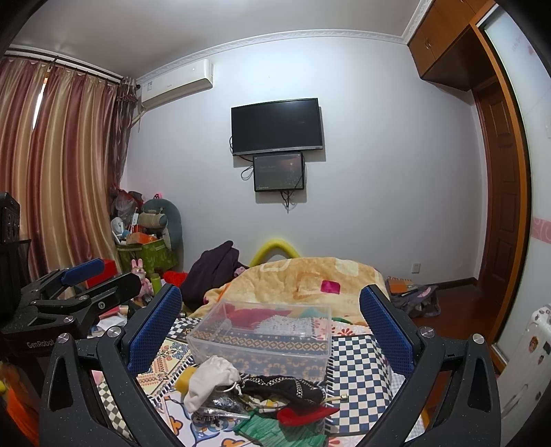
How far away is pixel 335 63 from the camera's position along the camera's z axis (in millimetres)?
1408

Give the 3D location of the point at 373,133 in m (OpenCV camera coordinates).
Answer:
(0.853, -0.777, 1.469)

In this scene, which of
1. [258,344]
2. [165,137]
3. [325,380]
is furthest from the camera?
[165,137]

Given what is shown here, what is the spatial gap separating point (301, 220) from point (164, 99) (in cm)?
187.1

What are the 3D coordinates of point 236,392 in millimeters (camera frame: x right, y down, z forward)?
(-48, 242, 241)

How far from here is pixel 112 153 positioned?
1689 millimetres

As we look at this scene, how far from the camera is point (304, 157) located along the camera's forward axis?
5.327 ft

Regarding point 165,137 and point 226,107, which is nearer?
point 226,107

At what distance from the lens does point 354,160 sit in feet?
5.071

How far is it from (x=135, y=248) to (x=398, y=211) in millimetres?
2216

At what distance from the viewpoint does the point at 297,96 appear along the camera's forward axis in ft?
5.053

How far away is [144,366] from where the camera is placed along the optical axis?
6.9 centimetres

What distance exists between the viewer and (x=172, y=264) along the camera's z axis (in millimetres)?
1854

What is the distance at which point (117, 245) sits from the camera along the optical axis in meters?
1.577

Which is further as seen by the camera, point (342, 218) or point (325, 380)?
point (342, 218)

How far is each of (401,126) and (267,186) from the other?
1278 mm

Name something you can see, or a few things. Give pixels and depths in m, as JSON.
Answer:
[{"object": "pouch", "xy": [210, 377], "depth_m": 0.245}]

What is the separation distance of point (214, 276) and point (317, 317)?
0.704 metres
